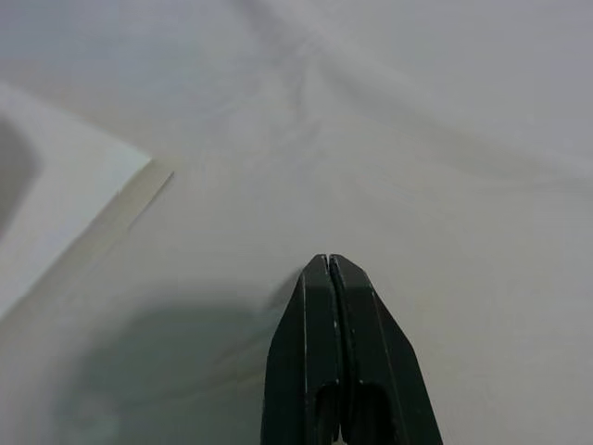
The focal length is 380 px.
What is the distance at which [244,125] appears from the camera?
0.161 meters

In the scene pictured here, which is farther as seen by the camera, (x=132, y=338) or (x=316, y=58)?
(x=316, y=58)

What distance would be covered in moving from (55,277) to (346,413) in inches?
4.04

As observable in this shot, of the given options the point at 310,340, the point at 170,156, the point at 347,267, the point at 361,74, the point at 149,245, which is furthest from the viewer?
the point at 361,74

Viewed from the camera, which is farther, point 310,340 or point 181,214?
point 181,214

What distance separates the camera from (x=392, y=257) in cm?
12.2

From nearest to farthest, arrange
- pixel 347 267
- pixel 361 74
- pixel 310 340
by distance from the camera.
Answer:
pixel 310 340
pixel 347 267
pixel 361 74

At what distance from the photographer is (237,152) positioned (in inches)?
5.95

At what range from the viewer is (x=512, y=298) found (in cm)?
11.4

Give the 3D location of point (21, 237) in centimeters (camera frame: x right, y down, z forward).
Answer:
(-9.4, 0.6, 12.8)

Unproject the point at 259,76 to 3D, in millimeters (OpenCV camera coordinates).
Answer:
(-17, -70, 183)

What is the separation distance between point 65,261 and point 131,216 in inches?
0.99

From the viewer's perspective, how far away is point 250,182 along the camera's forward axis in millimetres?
141

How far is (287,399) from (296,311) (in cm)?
1.9

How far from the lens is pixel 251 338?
0.357ft

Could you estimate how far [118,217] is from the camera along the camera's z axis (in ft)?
0.436

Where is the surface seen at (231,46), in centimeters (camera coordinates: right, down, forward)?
(-3.4, -9.3, 20.1)

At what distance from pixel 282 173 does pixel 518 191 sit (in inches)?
3.48

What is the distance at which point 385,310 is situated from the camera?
0.077 meters

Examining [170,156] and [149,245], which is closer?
[149,245]

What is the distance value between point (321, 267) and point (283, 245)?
0.107 feet

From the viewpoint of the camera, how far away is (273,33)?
0.205 meters

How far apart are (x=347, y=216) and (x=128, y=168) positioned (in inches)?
3.44
